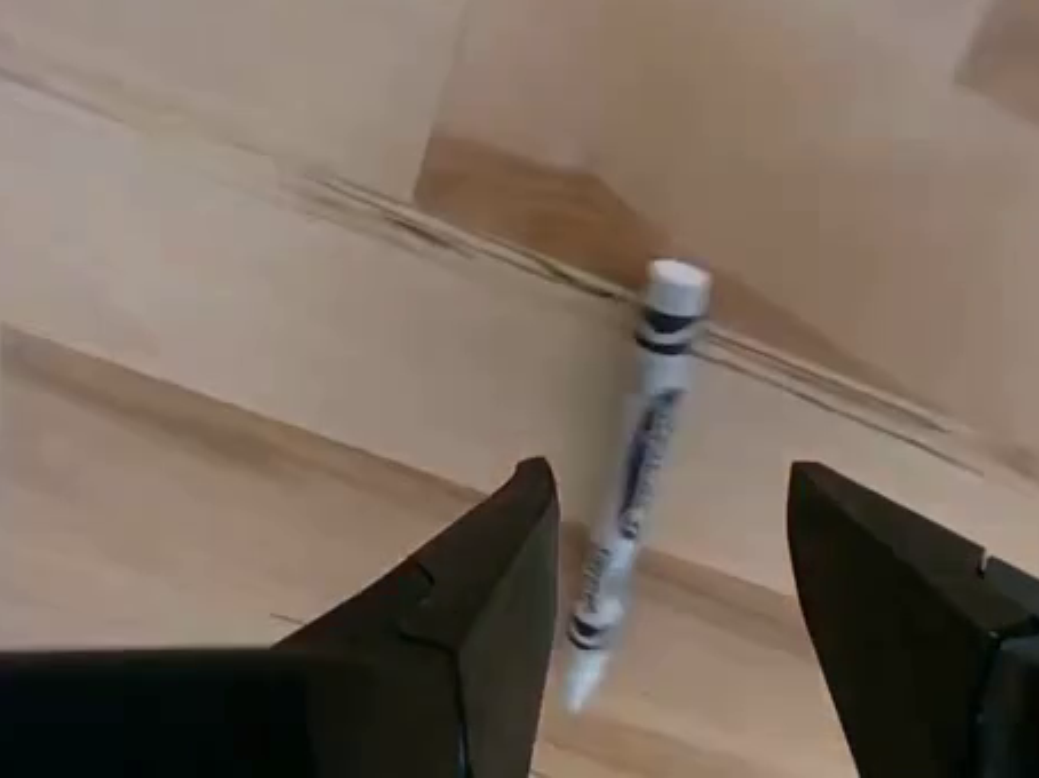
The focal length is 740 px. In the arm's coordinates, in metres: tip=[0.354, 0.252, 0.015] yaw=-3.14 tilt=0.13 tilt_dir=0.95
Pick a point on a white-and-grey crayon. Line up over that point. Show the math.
White-and-grey crayon: pixel (678, 289)
Spot straight below the gripper: (685, 426)
Gap right in the image ≈ -0.002 m
Gap up in the image ≈ 0.025 m
Image right, in the arm's axes = (cos(yaw), sin(yaw)) = (cos(-3.14), sin(-3.14)) = (-1.000, -0.002)
Image up, in the arm's axes = (-sin(yaw), cos(yaw)) = (0.002, -1.000)
Move = gap right · image right + gap up · image up = -0.002 · (-1.000, -0.002) + 0.025 · (0.002, -1.000) = (0.002, -0.025) m
Goal = tip + move = (0.354, 0.252) + (0.002, -0.025) = (0.356, 0.227) m
Length of the move = √(0.002² + (-0.025)²) = 0.025 m
Lined up before the move (within 0.02 m)? 0.025 ≥ 0.02, so no
